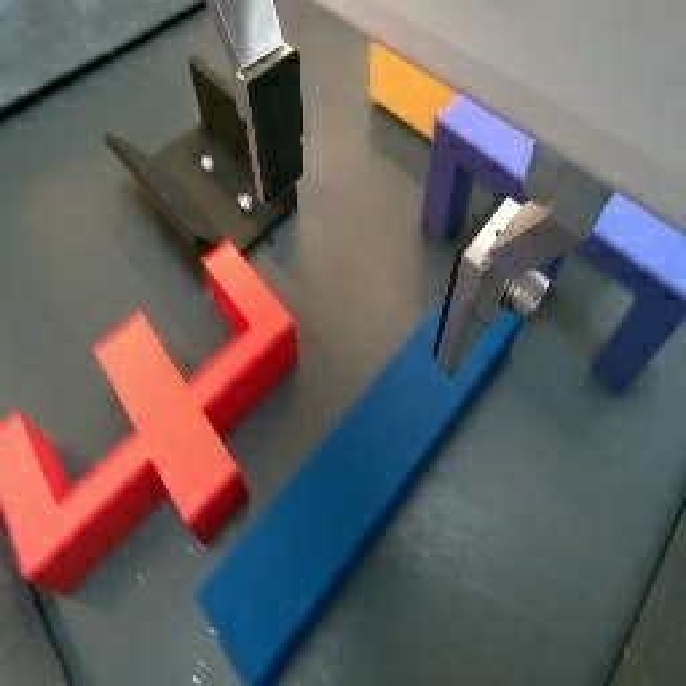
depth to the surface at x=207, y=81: 0.323 metres
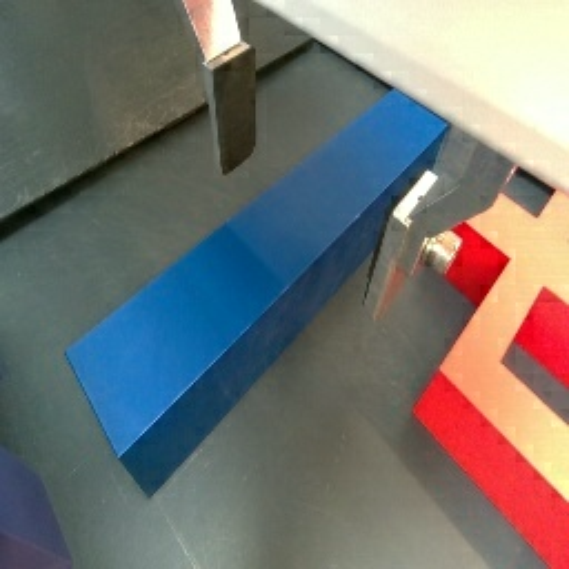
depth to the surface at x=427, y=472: 0.140 metres
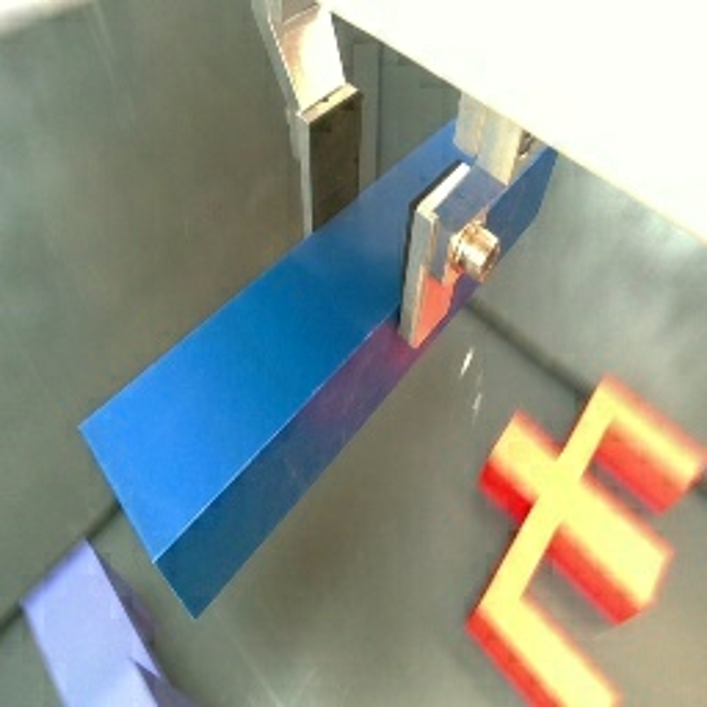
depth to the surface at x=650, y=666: 0.244 metres
